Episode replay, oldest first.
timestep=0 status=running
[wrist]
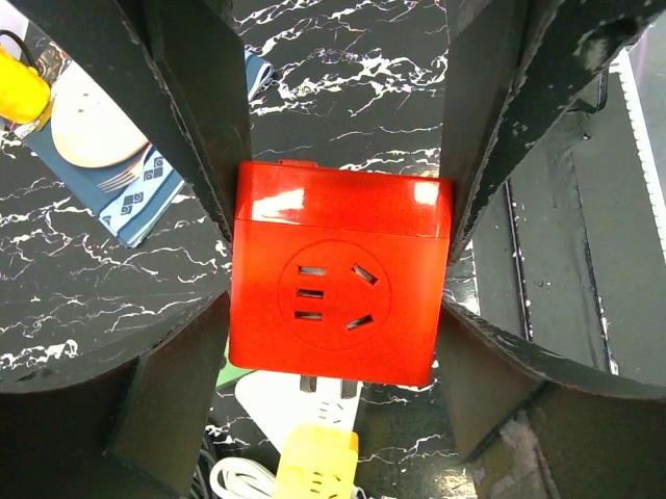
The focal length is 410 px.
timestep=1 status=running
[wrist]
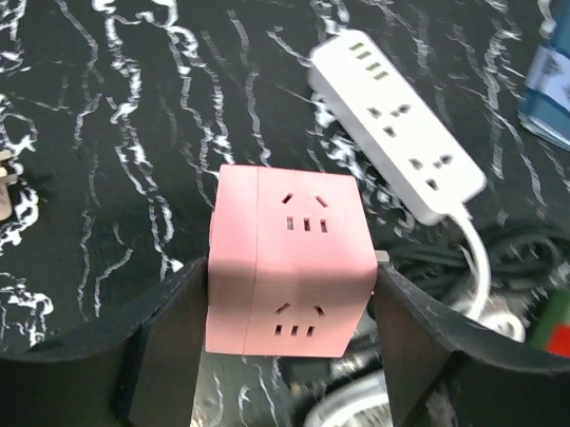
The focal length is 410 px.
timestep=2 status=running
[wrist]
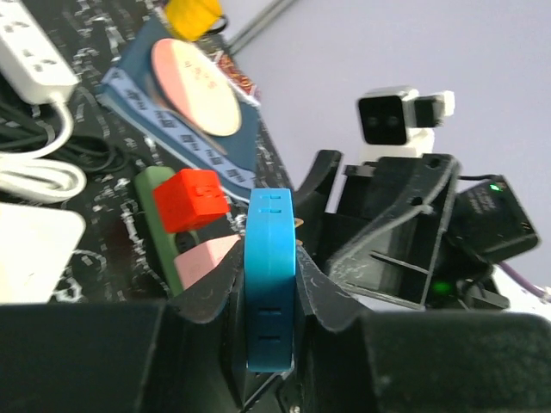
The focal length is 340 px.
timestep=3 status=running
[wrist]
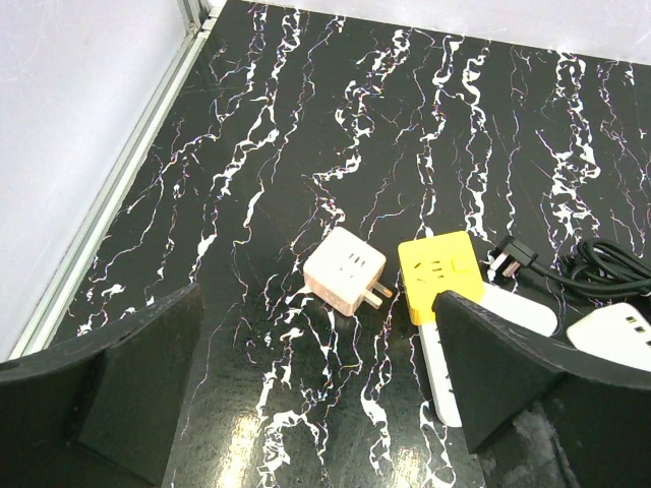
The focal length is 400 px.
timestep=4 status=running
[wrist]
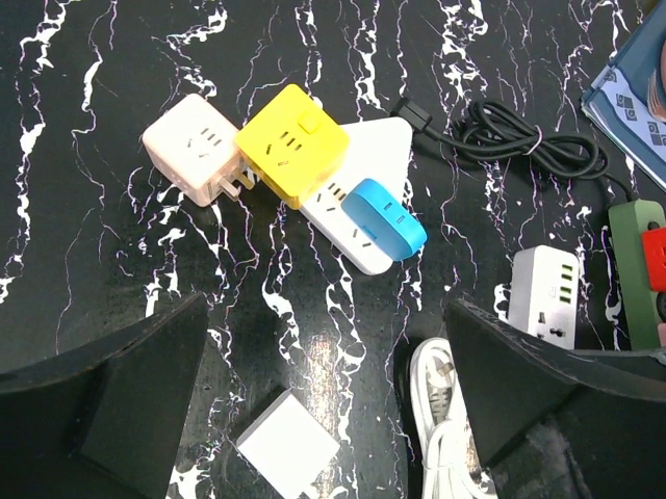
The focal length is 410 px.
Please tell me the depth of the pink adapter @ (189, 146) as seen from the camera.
Depth: 294 millimeters.

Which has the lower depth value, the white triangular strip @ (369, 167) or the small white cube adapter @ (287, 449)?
The small white cube adapter is closer.

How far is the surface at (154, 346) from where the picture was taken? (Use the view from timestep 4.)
Close to 103 millimeters.

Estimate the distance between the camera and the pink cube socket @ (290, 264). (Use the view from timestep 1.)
It's 140 millimeters away.

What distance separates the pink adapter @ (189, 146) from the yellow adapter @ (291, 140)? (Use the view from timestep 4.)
78 millimeters

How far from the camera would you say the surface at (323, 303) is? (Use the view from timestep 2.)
84 millimeters, roughly.

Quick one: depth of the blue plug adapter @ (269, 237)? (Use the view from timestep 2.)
Estimated at 111 millimeters.

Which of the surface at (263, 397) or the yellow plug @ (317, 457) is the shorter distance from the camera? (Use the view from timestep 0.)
That's the yellow plug @ (317, 457).

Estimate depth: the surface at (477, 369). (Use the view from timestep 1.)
Looks like 64 millimeters.

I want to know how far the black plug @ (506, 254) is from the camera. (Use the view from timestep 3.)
I'd estimate 401 millimeters.

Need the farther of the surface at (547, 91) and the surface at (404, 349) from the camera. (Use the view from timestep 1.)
The surface at (547, 91).

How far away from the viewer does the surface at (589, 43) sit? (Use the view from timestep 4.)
Its depth is about 490 millimeters.

